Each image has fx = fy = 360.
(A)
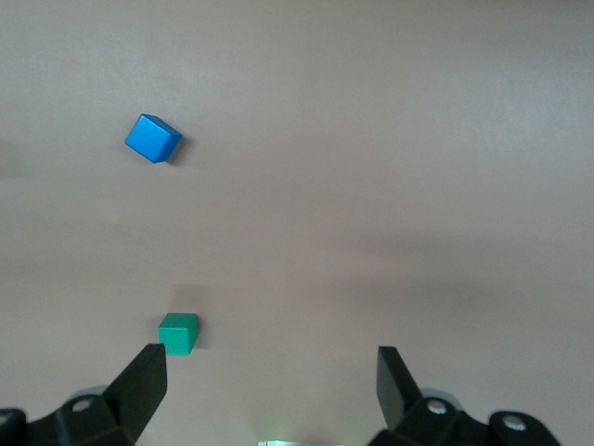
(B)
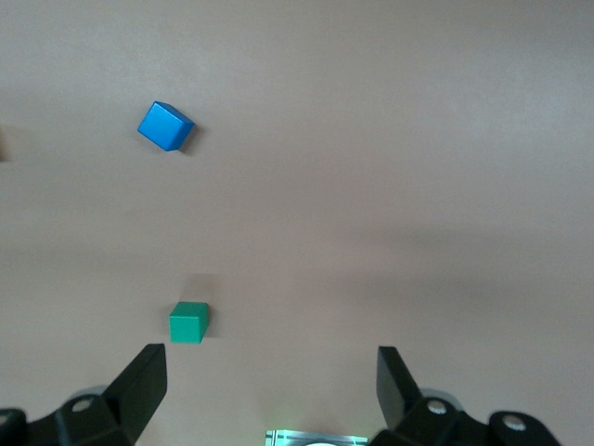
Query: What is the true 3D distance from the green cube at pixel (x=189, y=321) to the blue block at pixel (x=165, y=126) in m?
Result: 0.301
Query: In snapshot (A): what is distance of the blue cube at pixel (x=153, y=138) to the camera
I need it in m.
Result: 0.494
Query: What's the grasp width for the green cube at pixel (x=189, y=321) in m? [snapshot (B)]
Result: 0.062
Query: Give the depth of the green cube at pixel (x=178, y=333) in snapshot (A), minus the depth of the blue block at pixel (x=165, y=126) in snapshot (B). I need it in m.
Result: 0.080
